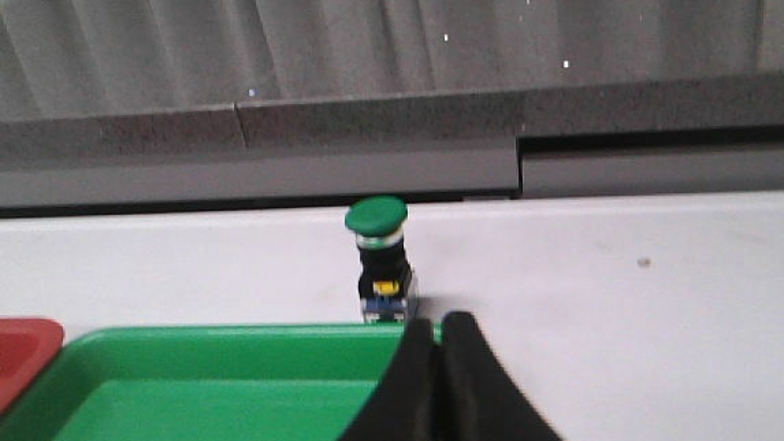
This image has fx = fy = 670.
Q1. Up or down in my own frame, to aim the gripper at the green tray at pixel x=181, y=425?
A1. To aim directly at the green tray at pixel x=181, y=425, the end effector must shift, in its own frame, down.

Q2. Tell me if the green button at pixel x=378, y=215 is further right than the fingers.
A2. no

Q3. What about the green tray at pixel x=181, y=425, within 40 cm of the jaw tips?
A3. yes

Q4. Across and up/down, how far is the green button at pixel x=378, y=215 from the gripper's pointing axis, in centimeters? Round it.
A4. It's 4 cm left and 9 cm down in the gripper's frame.

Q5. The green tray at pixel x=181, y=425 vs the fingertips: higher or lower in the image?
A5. The green tray at pixel x=181, y=425 is lower in the image.

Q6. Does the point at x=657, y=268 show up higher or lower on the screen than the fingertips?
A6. In the frame, the point at x=657, y=268 appears higher than the fingertips.

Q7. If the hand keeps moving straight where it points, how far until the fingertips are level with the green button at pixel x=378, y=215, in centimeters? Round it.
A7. The green button at pixel x=378, y=215 is 27 cm ahead.

